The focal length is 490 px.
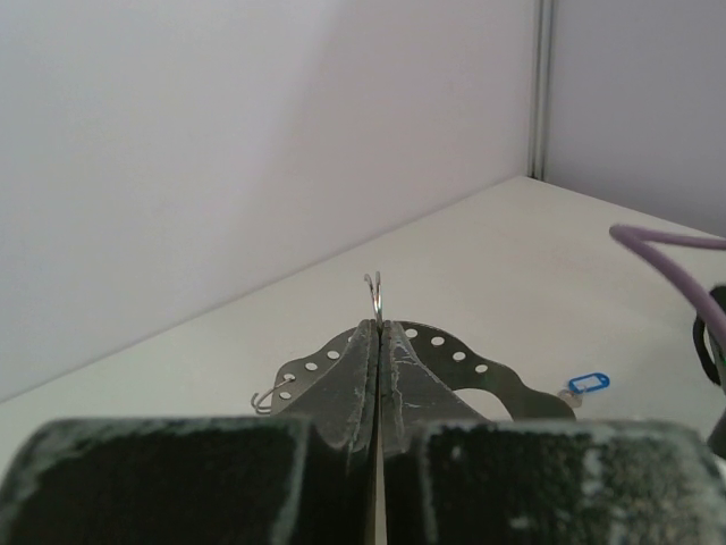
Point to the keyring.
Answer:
(577, 387)

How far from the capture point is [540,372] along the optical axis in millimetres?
569

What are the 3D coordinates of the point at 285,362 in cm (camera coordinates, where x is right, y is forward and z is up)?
(-10.2, 64.9, -11.9)

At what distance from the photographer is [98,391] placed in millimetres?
649

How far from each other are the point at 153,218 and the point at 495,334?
483 mm

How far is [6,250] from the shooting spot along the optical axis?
1.936 ft

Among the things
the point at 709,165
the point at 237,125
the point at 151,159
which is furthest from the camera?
the point at 709,165

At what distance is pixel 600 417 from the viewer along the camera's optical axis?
0.50 metres

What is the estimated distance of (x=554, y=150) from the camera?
40.63 inches

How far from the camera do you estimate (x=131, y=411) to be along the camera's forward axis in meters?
0.61

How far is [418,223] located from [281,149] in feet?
1.02

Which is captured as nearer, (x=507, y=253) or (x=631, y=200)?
(x=507, y=253)

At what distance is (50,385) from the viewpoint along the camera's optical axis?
66.9 centimetres

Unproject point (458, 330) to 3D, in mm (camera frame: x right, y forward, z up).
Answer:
(130, 653, -79)

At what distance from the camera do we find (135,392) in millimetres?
637

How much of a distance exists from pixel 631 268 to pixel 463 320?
281 millimetres

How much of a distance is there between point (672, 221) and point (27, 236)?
1017mm

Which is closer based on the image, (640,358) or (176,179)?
(640,358)
